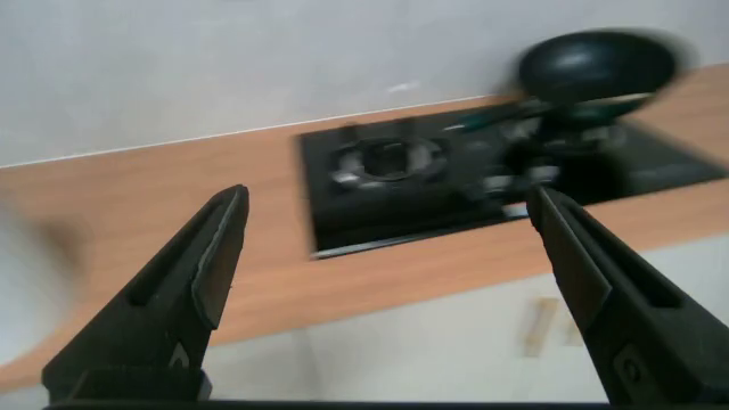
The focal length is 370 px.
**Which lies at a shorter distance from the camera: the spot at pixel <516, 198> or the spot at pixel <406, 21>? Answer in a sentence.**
The spot at pixel <516, 198> is nearer the lens.

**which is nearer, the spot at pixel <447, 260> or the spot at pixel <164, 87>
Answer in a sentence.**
It's the spot at pixel <447, 260>.

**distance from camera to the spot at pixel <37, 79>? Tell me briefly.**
Roughly 78.9 cm.

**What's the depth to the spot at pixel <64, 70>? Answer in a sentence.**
The spot at pixel <64, 70> sits about 78.8 cm away.

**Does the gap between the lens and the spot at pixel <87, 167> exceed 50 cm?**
yep

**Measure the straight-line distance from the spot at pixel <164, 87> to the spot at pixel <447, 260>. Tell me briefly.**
Just about 74.2 cm.

